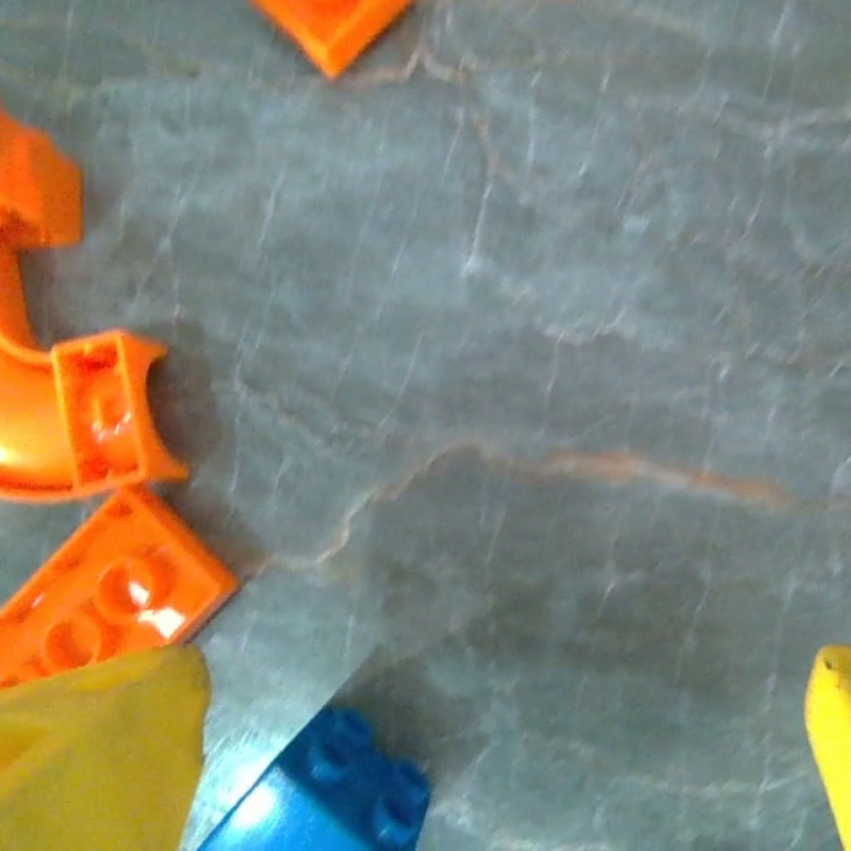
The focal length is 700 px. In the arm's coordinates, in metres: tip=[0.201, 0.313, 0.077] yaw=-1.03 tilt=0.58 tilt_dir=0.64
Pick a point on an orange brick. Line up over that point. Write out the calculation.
Orange brick: at (84, 612)
Spot straight below the gripper: (527, 611)
Gap right in the picture ≈ -0.094 m
Gap up in the picture ≈ 0.001 m
Picture right, in the arm's axes = (cos(yaw), sin(yaw)) = (cos(-1.03), sin(-1.03)) = (0.515, -0.857)
Picture up, in the arm's axes = (-sin(yaw), cos(yaw)) = (0.857, 0.515)
Move = gap right * picture right + gap up * picture up = -0.094 * (0.515, -0.857) + 0.001 * (0.857, 0.515) = (-0.048, 0.081) m
New position = tip + move = (0.201, 0.313) + (-0.048, 0.081) = (0.153, 0.394) m
Distance to move = sqrt((-0.048)^2 + 0.081^2) = 0.094 m
Already lined up (within 0.02 m)? 0.094 >= 0.02, so no
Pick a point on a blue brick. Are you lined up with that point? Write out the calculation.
Blue brick: at (334, 788)
Spot straight below the gripper: (527, 611)
Gap right in the picture ≈ -0.035 m
Gap up in the picture ≈ -0.028 m
Picture right, in the arm's axes = (cos(yaw), sin(yaw)) = (cos(-1.03), sin(-1.03)) = (0.515, -0.857)
Picture up, in the arm's axes = (-sin(yaw), cos(yaw)) = (0.857, 0.515)
Move = gap right * picture right + gap up * picture up = -0.035 * (0.515, -0.857) + (-0.028) * (0.857, 0.515) = (-0.042, 0.016) m
New position = tip + move = (0.201, 0.313) + (-0.042, 0.016) = (0.159, 0.329) m
Distance to move = sqrt((-0.042)^2 + 0.016^2) = 0.045 m
Lined up (within 0.02 m)? 0.045 >= 0.02, so no
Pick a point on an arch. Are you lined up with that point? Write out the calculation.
Arch: at (4, 392)
Spot straight below the gripper: (527, 611)
Gap right in the picture ≈ -0.114 m
Gap up in the picture ≈ 0.049 m
Picture right, in the arm's axes = (cos(yaw), sin(yaw)) = (cos(-1.03), sin(-1.03)) = (0.515, -0.857)
Picture up, in the arm's axes = (-sin(yaw), cos(yaw)) = (0.857, 0.515)
Move = gap right * picture right + gap up * picture up = -0.114 * (0.515, -0.857) + 0.049 * (0.857, 0.515) = (-0.017, 0.123) m
New position = tip + move = (0.201, 0.313) + (-0.017, 0.123) = (0.184, 0.436) m
Distance to move = sqrt((-0.017)^2 + 0.123^2) = 0.124 m
Lined up (within 0.02 m)? 0.124 >= 0.02, so no
